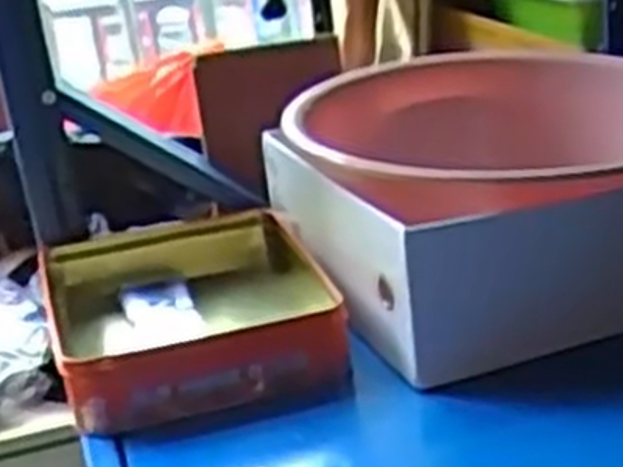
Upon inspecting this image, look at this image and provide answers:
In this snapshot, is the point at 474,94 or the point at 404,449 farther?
the point at 474,94

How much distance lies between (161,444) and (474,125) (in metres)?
0.466

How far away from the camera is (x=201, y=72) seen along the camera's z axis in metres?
1.121

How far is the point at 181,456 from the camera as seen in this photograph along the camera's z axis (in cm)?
80.8

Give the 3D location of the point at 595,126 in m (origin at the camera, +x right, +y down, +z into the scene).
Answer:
(0.265, -0.101, 1.072)

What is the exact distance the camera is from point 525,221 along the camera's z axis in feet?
2.630

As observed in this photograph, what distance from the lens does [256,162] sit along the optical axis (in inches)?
43.92

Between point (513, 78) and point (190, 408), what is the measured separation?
47.9 centimetres

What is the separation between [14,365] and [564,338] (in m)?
0.618

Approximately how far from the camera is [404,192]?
82.7 cm

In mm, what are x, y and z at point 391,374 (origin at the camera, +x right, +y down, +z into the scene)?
(60, 106, 870)

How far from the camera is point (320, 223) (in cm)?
94.3

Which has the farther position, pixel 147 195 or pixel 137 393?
pixel 147 195

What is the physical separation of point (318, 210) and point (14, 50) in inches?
11.51

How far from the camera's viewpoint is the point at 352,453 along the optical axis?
77.2 cm

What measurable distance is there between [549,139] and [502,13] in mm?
424

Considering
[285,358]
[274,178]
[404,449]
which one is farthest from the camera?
[274,178]

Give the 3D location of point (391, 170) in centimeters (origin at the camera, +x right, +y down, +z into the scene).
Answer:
(5.8, -4.5, 83.8)

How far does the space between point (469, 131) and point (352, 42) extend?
2.259ft

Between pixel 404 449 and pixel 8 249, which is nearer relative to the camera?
pixel 404 449

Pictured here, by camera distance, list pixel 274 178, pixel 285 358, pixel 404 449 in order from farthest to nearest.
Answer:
1. pixel 274 178
2. pixel 285 358
3. pixel 404 449

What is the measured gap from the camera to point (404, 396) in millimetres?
821

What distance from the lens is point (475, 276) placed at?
0.820 m
